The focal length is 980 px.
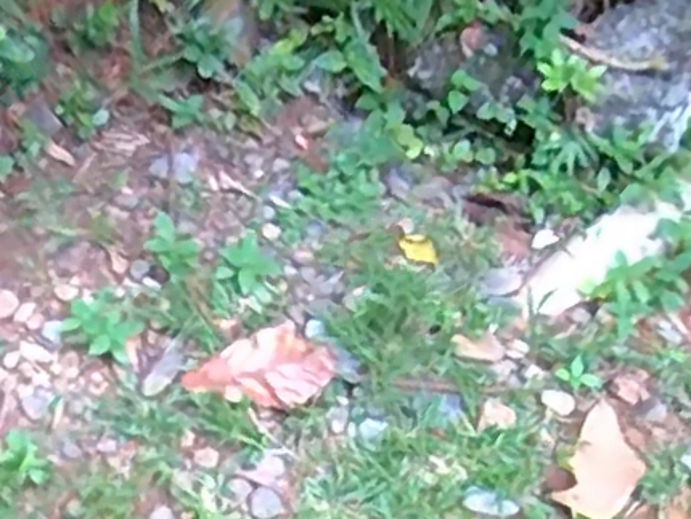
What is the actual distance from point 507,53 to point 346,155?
23.7 cm

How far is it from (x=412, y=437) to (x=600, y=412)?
209 millimetres

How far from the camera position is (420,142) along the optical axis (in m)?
1.29

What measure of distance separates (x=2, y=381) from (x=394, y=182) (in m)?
0.53

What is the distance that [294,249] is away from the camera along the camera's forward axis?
1.16 metres

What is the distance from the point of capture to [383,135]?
1.32 metres

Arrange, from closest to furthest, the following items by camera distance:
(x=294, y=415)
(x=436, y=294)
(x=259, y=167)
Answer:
(x=294, y=415)
(x=436, y=294)
(x=259, y=167)

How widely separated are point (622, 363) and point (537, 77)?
37.2 centimetres

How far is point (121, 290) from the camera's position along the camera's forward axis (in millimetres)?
1115

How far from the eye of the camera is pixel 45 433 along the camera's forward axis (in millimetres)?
1019

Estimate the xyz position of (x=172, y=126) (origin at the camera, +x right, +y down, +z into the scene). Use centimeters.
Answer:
(-22.1, -17.1, 128.4)

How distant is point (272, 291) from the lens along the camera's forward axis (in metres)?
1.11

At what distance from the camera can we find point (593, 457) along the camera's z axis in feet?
3.27

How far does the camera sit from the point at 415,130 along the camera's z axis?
129.5 centimetres

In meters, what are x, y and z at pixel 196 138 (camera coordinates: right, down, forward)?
(-0.190, -0.154, 1.278)

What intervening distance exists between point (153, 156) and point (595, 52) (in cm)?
57.7

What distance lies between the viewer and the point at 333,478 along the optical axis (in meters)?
0.98

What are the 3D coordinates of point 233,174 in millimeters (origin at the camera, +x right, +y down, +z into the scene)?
(-140, -107, 1253)

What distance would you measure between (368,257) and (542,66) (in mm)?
329

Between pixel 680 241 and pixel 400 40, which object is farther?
pixel 400 40

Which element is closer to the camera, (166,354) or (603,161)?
(166,354)

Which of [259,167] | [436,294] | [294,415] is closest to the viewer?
[294,415]

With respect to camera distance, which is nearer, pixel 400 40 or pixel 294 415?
pixel 294 415
